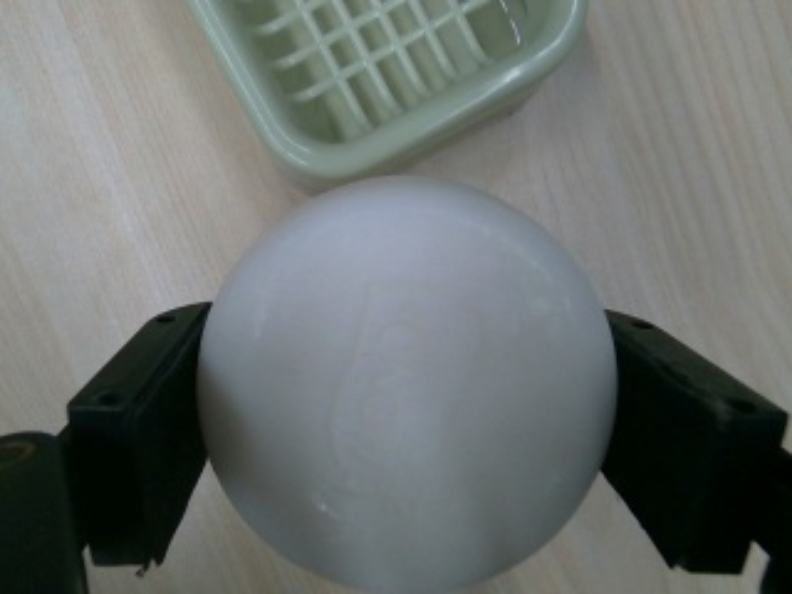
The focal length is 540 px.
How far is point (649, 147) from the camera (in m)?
0.158
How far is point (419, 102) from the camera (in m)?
0.140
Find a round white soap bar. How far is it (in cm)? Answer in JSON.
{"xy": [409, 355], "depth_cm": 6.9}
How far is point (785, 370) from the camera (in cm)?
16.4
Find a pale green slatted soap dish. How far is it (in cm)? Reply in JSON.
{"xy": [365, 77], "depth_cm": 14.2}
